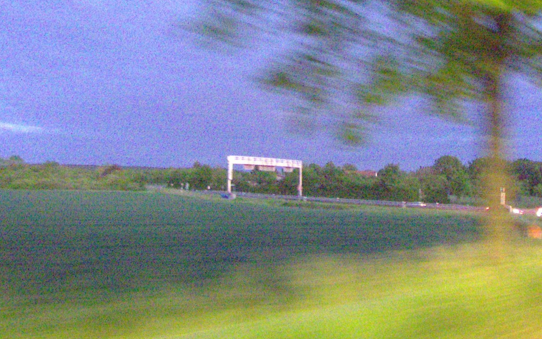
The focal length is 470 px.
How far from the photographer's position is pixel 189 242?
23.4 meters

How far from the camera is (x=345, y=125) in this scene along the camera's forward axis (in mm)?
8364

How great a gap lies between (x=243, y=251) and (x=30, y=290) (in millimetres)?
8960

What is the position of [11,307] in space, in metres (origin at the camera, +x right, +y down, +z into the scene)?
(-5.86, 3.06, 11.40)

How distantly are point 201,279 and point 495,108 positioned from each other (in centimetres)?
1025

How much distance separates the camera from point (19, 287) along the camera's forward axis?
43.9 feet

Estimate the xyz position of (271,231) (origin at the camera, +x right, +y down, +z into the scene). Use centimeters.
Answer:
(4, 380, 3000)

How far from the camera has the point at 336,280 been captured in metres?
13.6

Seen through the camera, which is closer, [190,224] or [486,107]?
[486,107]

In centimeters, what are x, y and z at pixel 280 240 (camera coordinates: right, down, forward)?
(52, 352, 2411)

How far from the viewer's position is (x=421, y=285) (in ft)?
48.6

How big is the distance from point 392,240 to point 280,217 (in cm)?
1933

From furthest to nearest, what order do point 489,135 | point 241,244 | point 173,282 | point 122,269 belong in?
point 241,244 → point 122,269 → point 173,282 → point 489,135

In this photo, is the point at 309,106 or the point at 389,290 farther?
the point at 389,290

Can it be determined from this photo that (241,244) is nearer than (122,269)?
No

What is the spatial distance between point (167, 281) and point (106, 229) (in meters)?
18.2

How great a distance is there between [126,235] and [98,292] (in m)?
15.9

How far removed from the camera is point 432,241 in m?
23.6

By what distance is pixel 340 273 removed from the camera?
1415 centimetres

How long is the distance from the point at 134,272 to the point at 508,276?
40.0 feet

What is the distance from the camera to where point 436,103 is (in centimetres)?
776

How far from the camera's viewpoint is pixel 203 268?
1603 cm

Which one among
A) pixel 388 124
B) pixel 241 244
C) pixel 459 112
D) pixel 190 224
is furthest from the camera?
pixel 190 224
